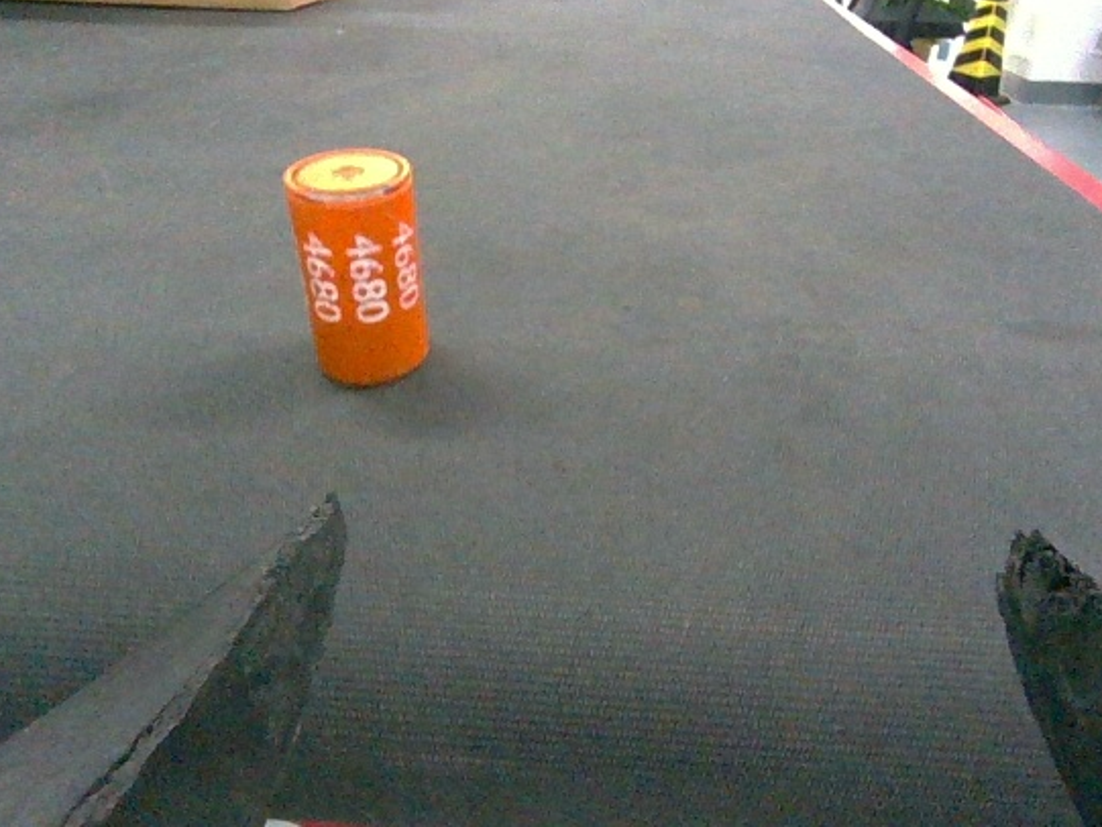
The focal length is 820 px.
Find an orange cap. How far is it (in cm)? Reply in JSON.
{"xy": [355, 267], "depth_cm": 31.0}
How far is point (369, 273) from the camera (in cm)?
31.4
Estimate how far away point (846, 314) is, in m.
0.401
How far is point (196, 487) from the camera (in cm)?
28.4
